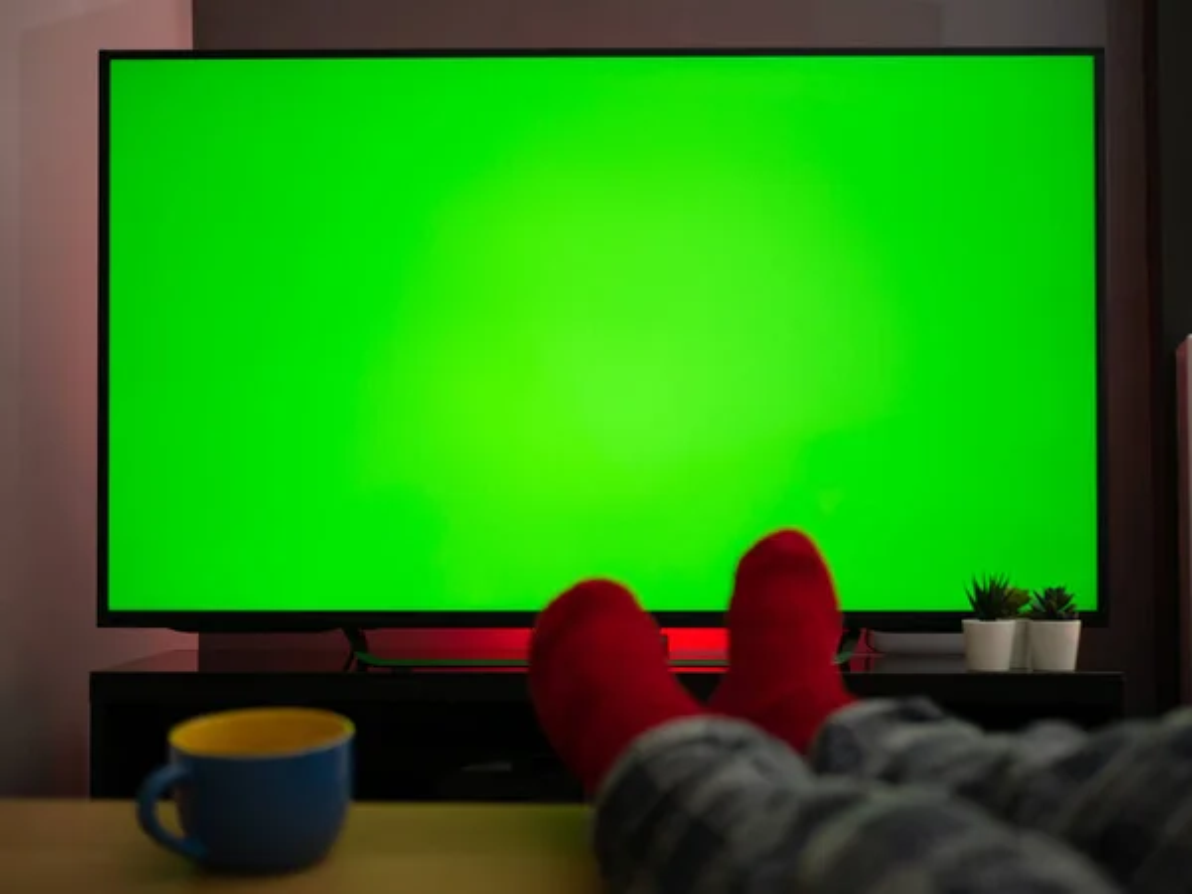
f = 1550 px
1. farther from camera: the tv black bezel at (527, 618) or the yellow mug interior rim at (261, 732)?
the tv black bezel
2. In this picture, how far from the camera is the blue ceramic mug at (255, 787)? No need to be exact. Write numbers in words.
ninety centimetres
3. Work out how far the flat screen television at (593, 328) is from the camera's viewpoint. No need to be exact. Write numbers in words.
one hundred eighty-four centimetres
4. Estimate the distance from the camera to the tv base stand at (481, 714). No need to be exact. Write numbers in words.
one hundred seventy-three centimetres
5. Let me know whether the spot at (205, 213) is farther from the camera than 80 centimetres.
yep
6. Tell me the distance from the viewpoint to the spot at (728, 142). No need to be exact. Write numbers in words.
one hundred eighty-four centimetres
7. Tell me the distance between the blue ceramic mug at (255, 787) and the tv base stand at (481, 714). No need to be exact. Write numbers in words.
eighty-four centimetres
